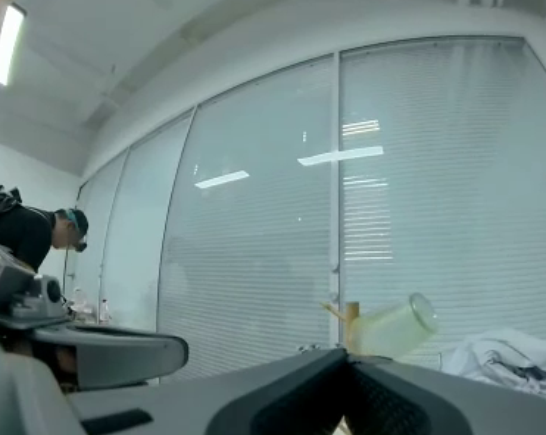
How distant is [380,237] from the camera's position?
69.5 centimetres

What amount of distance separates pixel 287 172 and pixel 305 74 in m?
0.632

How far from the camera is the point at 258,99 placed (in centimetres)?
127.7

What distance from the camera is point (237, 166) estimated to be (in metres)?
1.175

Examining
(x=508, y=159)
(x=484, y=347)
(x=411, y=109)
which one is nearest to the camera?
(x=484, y=347)

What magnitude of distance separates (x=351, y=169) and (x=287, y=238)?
14.72 inches

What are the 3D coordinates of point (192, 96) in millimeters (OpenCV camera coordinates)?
(-681, -954, 1730)

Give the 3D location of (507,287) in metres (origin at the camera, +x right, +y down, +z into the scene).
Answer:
(0.700, 0.211, 0.410)

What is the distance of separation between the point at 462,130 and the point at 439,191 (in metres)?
0.294

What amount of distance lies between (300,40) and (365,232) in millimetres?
1351

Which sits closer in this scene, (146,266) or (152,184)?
(146,266)

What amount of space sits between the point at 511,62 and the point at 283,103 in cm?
119.1

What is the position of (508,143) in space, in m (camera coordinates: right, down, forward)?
(0.831, -0.312, 0.503)

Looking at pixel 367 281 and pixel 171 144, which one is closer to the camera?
pixel 367 281

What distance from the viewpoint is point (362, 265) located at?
70.3 cm

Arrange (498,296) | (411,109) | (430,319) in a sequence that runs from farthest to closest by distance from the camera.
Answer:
1. (411,109)
2. (498,296)
3. (430,319)

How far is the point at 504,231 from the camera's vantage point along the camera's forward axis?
458mm

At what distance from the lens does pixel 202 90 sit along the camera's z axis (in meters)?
1.673

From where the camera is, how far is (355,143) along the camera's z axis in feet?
2.803

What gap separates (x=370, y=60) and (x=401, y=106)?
0.384 meters

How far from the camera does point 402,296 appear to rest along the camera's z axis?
600mm

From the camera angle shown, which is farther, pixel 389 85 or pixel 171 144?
pixel 171 144

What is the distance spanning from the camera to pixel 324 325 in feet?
2.339
